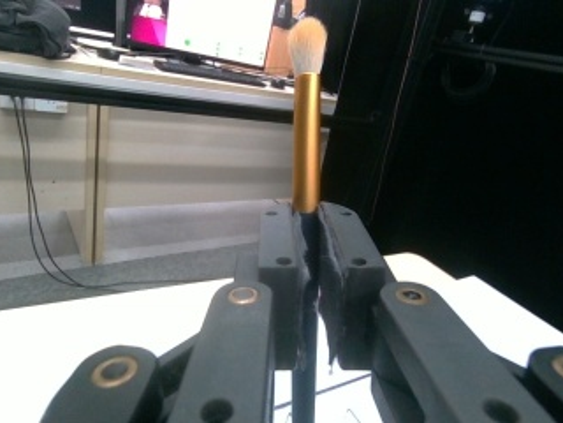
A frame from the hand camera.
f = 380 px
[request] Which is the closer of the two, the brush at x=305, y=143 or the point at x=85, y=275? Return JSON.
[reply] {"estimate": "brush at x=305, y=143"}
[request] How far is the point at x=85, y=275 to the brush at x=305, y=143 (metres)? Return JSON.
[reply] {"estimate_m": 1.51}
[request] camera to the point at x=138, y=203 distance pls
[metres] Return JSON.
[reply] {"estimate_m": 1.45}
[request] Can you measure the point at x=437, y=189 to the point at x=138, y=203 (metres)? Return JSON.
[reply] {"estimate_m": 1.12}
